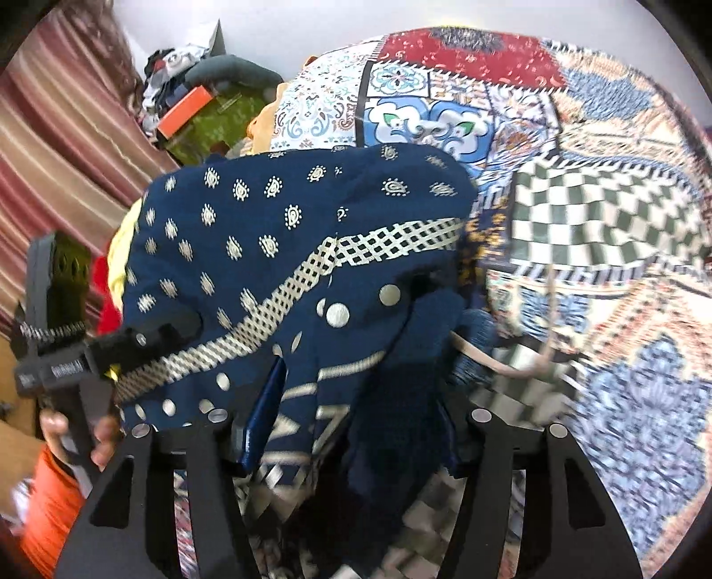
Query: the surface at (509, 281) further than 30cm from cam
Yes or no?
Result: no
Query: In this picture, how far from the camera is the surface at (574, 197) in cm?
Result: About 11.7cm.
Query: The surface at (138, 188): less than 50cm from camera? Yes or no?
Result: no
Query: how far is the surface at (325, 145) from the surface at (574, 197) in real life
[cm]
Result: Just about 20.1cm.
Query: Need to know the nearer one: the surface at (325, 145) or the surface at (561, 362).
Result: The surface at (561, 362) is closer.
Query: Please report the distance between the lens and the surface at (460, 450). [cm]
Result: Approximately 6.3cm.
